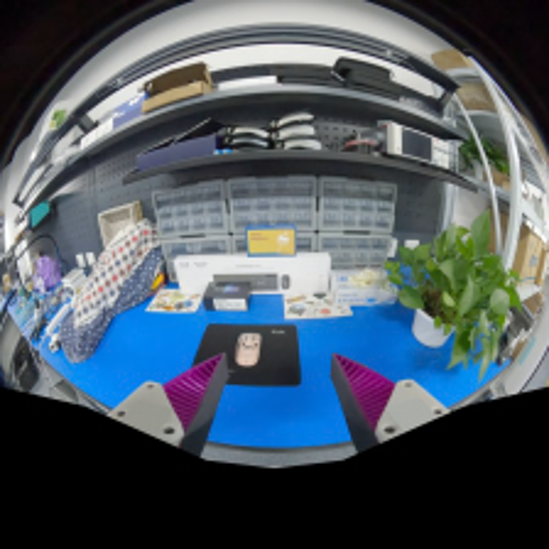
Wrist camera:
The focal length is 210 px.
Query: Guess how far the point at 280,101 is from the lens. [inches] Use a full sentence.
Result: Measured from the camera, the point at 280,101 is 22.2 in away.
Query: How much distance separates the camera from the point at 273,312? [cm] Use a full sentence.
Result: The distance between the lens and the point at 273,312 is 66.0 cm.
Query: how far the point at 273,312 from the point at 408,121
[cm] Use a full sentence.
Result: The segment joining the point at 273,312 and the point at 408,121 has a length of 89.4 cm.
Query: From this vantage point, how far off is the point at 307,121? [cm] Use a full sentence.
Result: Measured from the camera, the point at 307,121 is 50.4 cm away.
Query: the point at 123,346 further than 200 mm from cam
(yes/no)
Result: Yes.
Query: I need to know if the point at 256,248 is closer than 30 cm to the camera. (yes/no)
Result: No.
